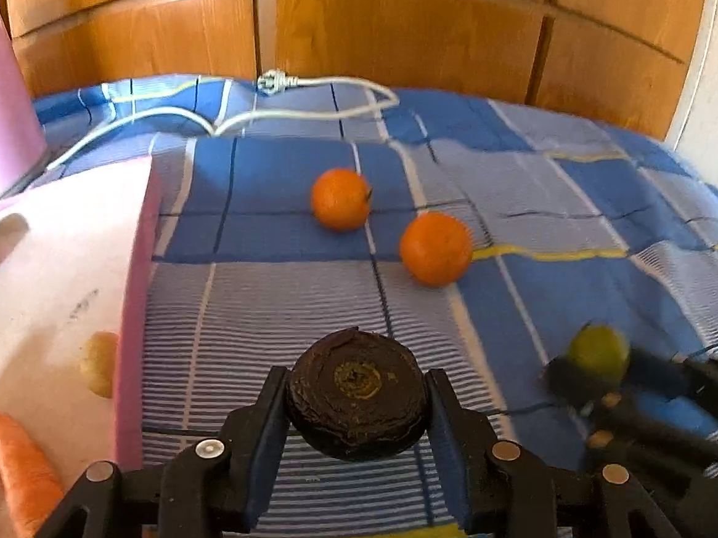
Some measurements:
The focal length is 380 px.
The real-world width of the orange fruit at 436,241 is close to 3.9 cm.
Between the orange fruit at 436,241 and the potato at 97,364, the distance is 17.1 cm.
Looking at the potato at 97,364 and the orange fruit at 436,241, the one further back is the orange fruit.
